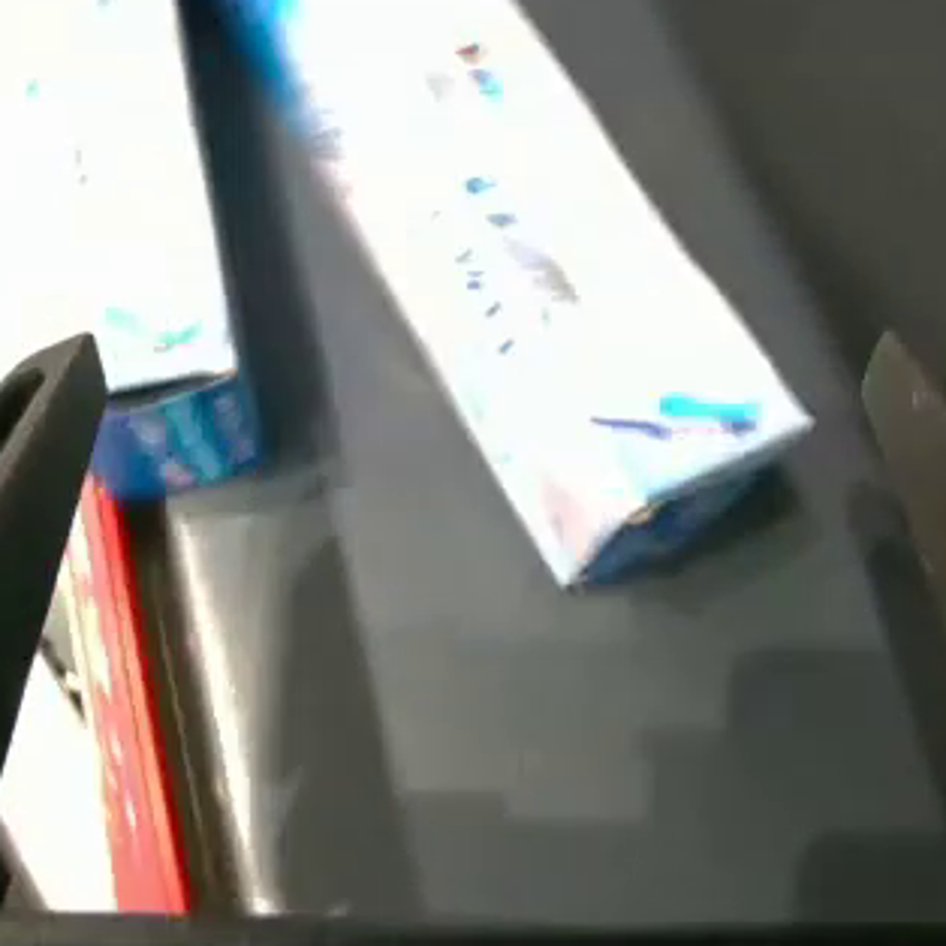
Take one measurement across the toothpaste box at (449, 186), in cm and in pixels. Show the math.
Actual size: about 5.0 cm
Endpoints: (363, 244), (581, 99)
Size in the image = sqrt((581 - 363)^2 + (244 - 99)^2) = 262 px
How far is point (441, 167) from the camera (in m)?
0.180
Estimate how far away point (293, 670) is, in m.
0.176
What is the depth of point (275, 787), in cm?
16.8
